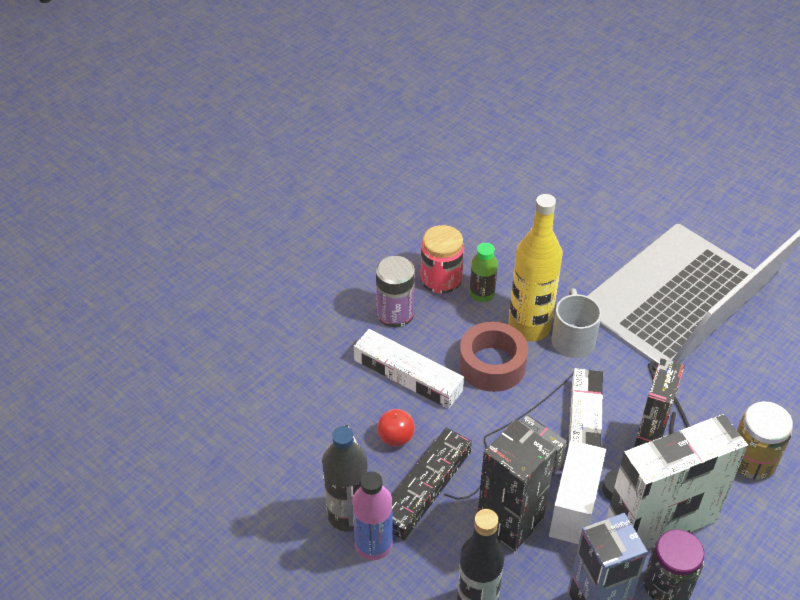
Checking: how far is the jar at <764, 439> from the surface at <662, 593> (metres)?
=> Roughly 0.3 m
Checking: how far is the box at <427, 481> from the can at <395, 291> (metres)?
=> Roughly 0.3 m
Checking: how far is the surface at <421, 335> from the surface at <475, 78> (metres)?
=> Roughly 0.8 m
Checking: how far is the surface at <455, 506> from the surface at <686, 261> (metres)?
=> Roughly 0.7 m
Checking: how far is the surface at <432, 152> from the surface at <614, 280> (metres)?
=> Roughly 0.5 m
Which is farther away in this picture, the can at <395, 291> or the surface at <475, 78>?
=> The surface at <475, 78>
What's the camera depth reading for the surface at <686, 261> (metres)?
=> Roughly 2.1 m
